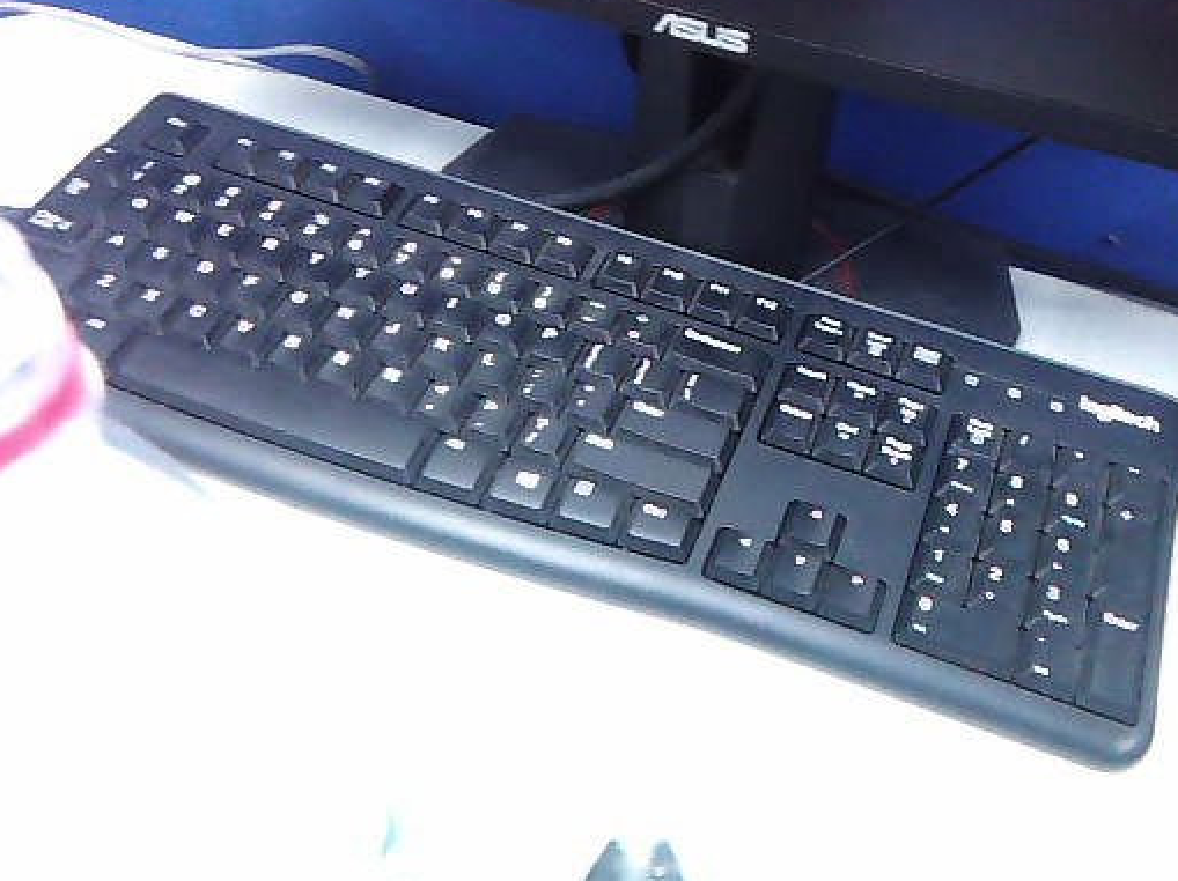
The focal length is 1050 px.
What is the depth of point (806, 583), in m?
0.336
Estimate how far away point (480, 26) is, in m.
0.508
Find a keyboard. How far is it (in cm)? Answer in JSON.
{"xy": [521, 387], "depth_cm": 37.0}
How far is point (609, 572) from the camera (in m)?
0.338
